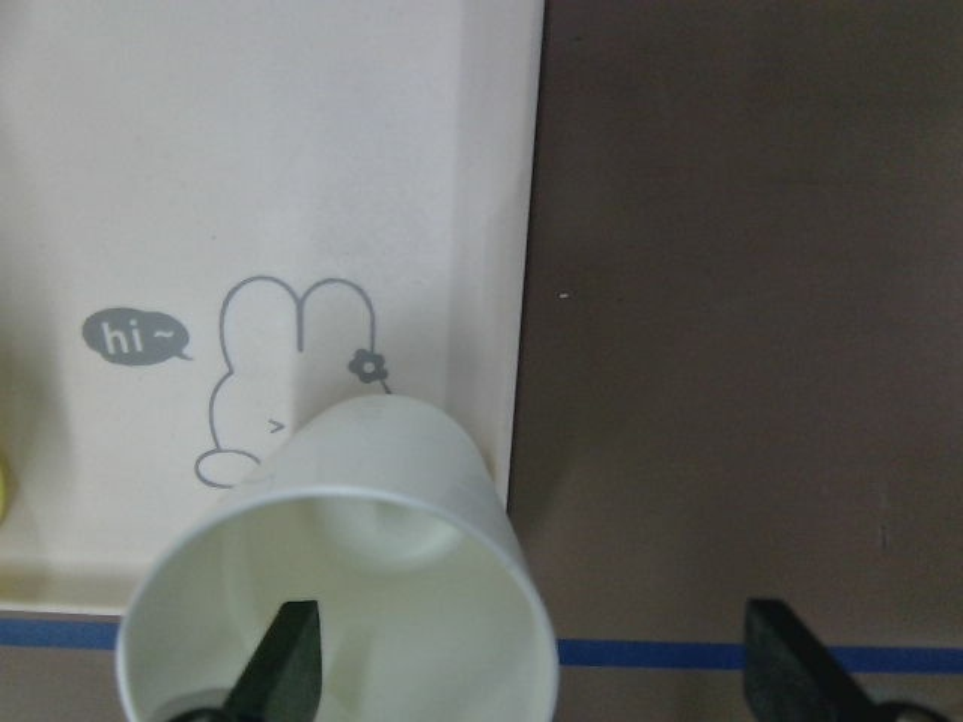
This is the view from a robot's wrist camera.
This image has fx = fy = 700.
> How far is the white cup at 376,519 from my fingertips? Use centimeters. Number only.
6.6
